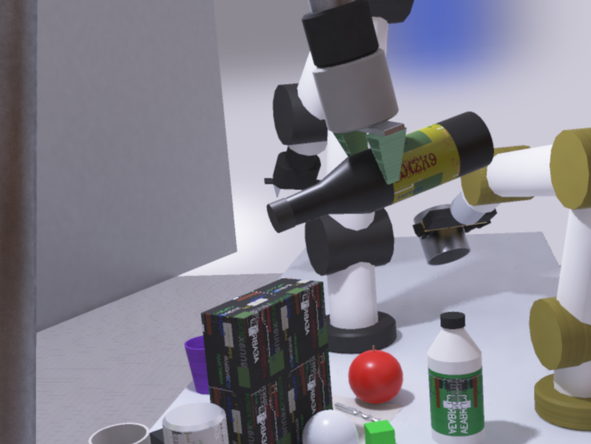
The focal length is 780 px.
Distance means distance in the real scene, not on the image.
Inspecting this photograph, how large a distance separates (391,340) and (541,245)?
0.792 metres

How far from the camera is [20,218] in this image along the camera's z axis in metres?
0.417

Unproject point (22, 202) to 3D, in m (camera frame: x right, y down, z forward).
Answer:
(-0.146, -0.010, 0.418)

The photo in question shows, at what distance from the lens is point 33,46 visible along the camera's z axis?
0.423m

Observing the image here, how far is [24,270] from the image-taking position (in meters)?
0.421

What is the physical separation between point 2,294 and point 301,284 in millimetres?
585

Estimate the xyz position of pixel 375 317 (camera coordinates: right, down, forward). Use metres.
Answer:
(0.138, 0.164, 1.345)

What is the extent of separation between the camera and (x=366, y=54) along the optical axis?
2.351 feet

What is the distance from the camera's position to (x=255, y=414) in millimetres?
876

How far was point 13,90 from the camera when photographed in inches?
16.20

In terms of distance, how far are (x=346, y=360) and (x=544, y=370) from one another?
30.8cm

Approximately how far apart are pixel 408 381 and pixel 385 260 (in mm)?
235

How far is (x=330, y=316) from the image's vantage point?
1.357 meters

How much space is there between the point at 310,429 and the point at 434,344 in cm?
18.5

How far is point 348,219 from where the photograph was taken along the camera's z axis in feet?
4.196

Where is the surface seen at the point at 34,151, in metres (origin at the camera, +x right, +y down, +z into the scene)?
(-0.143, -0.038, 0.428)

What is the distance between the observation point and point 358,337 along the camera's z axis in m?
1.296
